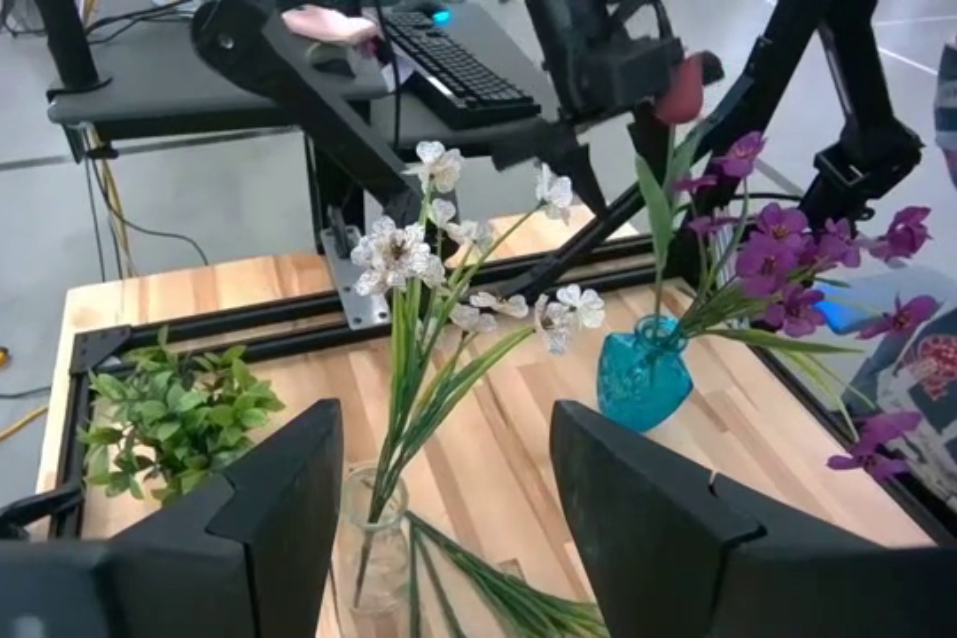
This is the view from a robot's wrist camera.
The leafy potted plant at [188, 404], left of the hand or right of it?
=> left
How far must the jaws travel forward to reach the level of the leafy potted plant at [188, 404]?
=> 27.6 cm
